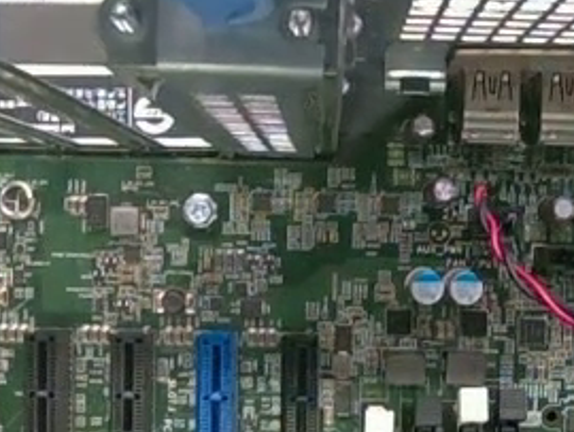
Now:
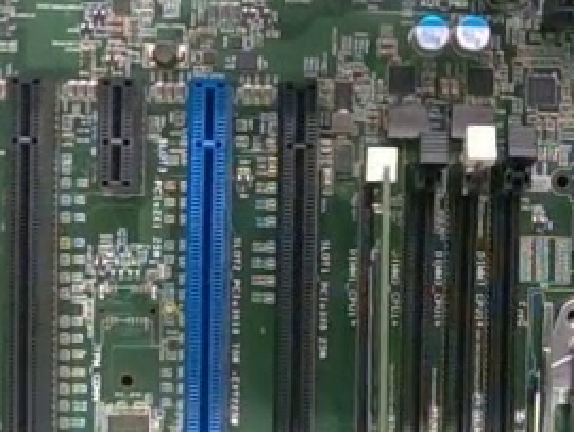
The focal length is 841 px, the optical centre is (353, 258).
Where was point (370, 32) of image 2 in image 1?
[369, 278]
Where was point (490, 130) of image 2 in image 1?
[481, 393]
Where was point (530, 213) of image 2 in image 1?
out of view
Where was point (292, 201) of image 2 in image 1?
out of view
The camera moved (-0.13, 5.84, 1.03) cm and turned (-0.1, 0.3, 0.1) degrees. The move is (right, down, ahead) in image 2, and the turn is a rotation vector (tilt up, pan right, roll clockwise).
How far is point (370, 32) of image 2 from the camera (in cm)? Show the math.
Same point in image 1: (369, 278)
Lens distortion: small
Without the rotation = (369, 278) rotated by (0.1, -0.3, -0.1) degrees = (365, 277)
Disparity in y = 277 - 32 = 245 px
Pixels from centre = 277 - 258 = 19 px
Depth = (focal length * move down - pixels from centre * move ahead) / disparity = (841 * 5.84 - 19 * 1.03) / 245 = (4911.44 - 19.57) / 245 = 4891.87 / 245 = 20.0 cm
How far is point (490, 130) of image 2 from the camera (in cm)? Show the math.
Same point in image 1: (481, 393)
Lens distortion: small
Without the rotation = (481, 393) rotated by (0.1, -0.3, -0.1) degrees = (477, 391)
Disparity in y = 391 - 130 = 261 px
Pixels from centre = 391 - 258 = 133 px
Depth = (focal length * move down - pixels from centre * move ahead) / disparity = (841 * 5.84 - 133 * 1.03) / 261 = (4911.44 - 136.99) / 261 = 4774.45 / 261 = 18.3 cm
